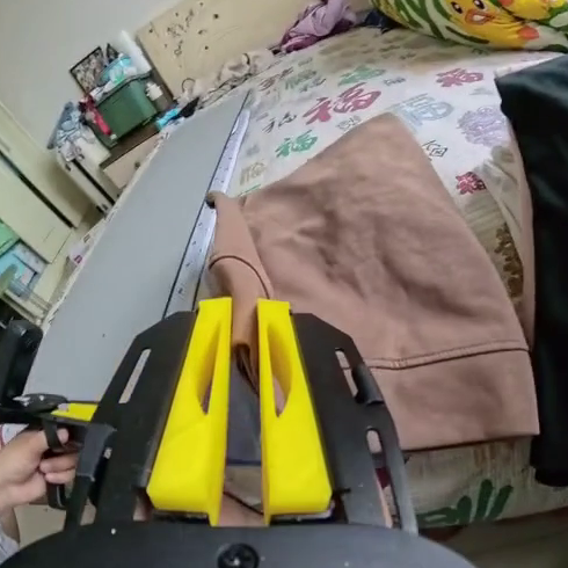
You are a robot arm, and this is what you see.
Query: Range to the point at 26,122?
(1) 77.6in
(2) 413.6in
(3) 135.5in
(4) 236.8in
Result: (1) 77.6in
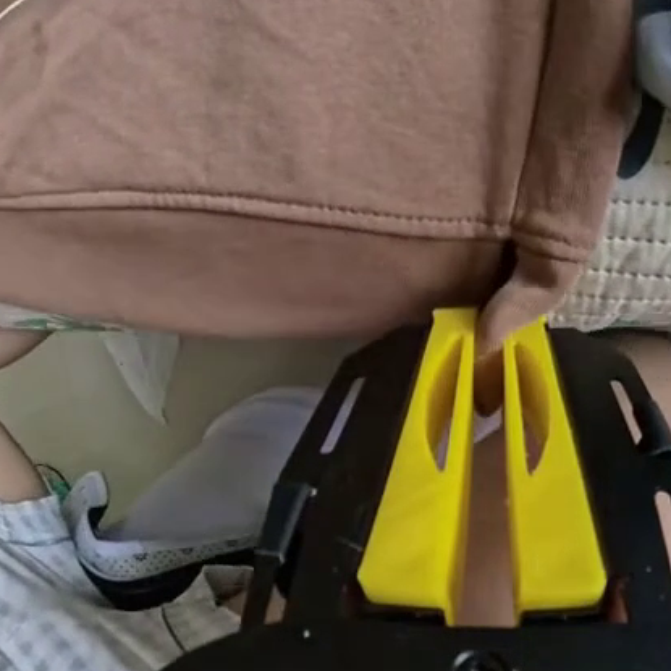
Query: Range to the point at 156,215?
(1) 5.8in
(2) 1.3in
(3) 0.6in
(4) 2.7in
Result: (1) 5.8in
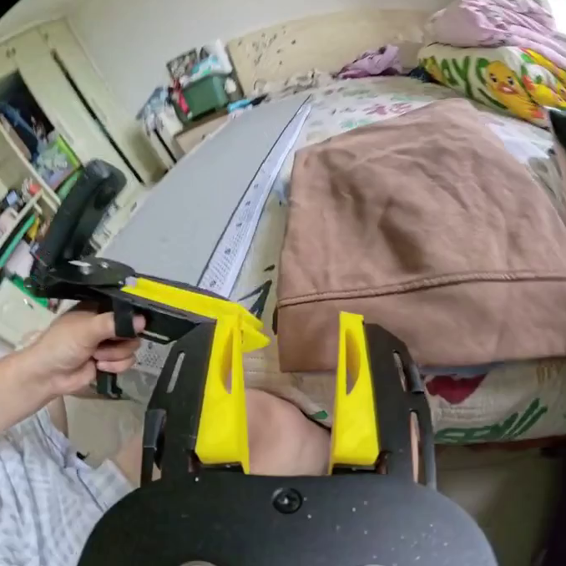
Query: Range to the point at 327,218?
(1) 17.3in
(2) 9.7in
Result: (2) 9.7in
